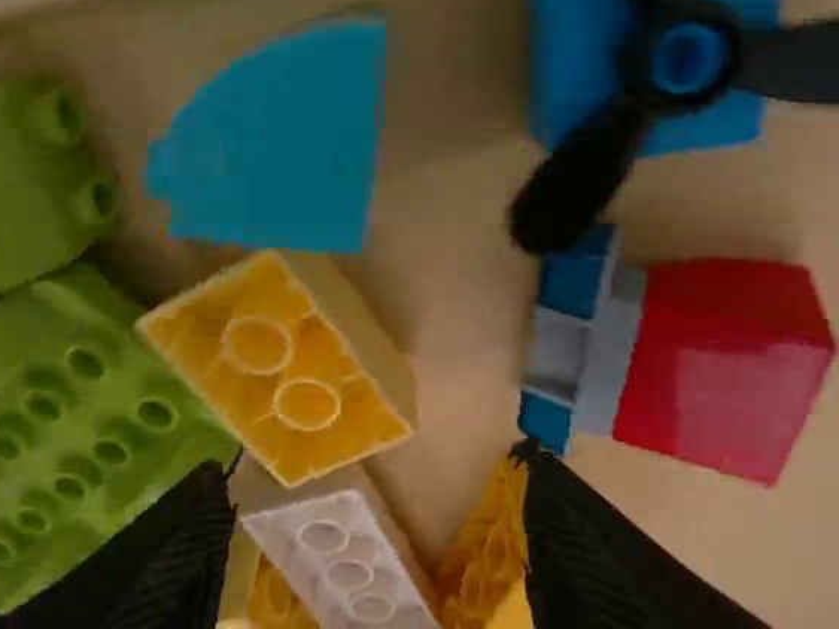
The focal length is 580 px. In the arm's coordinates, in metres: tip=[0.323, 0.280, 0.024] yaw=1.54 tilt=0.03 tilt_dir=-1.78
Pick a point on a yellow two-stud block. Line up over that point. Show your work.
Yellow two-stud block: at (306, 379)
Spot straight below the gripper: (380, 401)
Offset right in the image ≈ -0.014 m
Offset up in the image ≈ 0.006 m
Image right, in the arm's axes = (cos(yaw), sin(yaw)) = (cos(1.54), sin(1.54)) = (0.031, 1.000)
Image up, in the arm's axes = (-sin(yaw), cos(yaw)) = (-1.000, 0.031)
Move = offset right × image right + offset up × image up = -0.014 × (0.031, 1.000) + 0.006 × (-1.000, 0.031) = (-0.006, -0.014) m
New position = tip + move = (0.323, 0.280) + (-0.006, -0.014) = (0.317, 0.266) m
Length of the move = √((-0.006)² + (-0.014)²) = 0.015 m
Already lined up (within 0.02 m)? 0.015 < 0.02, so yes
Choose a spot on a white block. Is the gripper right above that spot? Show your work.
White block: at (340, 547)
Spot straight below the gripper: (380, 401)
Offset right in the image ≈ -0.010 m
Offset up in the image ≈ -0.056 m
Image right, in the arm's axes = (cos(yaw), sin(yaw)) = (cos(1.54), sin(1.54)) = (0.031, 1.000)
Image up, in the arm's axes = (-sin(yaw), cos(yaw)) = (-1.000, 0.031)
Move = offset right × image right + offset up × image up = -0.010 × (0.031, 1.000) + (-0.056) × (-1.000, 0.031) = (0.056, -0.012) m
New position = tip + move = (0.323, 0.280) + (0.056, -0.012) = (0.379, 0.268) m
Length of the move = √(0.056² + (-0.012)²) = 0.057 m
Lined up (within 0.02 m)? 0.057 ≥ 0.02, so no
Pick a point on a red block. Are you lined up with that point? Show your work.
Red block: at (720, 368)
Spot straight below the gripper: (380, 401)
Offset right in the image ≈ 0.062 m
Offset up in the image ≈ 0.012 m
Image right, in the arm's axes = (cos(yaw), sin(yaw)) = (cos(1.54), sin(1.54)) = (0.031, 1.000)
Image up, in the arm's axes = (-sin(yaw), cos(yaw)) = (-1.000, 0.031)
Move = offset right × image right + offset up × image up = 0.062 × (0.031, 1.000) + 0.012 × (-1.000, 0.031) = (-0.010, 0.062) m
New position = tip + move = (0.323, 0.280) + (-0.010, 0.062) = (0.313, 0.342) m
Length of the move = √((-0.010)² + 0.062²) = 0.063 m
Lined up (within 0.02 m)? 0.063 ≥ 0.02, so no
